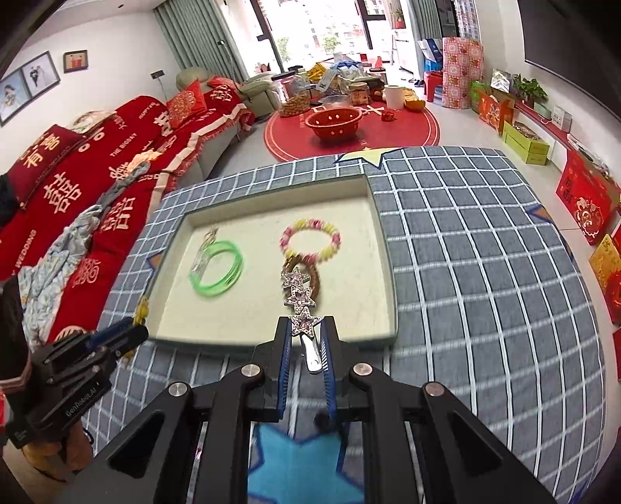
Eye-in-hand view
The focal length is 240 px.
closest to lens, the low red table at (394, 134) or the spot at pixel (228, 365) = spot at pixel (228, 365)
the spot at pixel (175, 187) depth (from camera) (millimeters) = 1042
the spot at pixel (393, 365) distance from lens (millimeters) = 178
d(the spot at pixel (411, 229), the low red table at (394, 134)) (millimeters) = 528
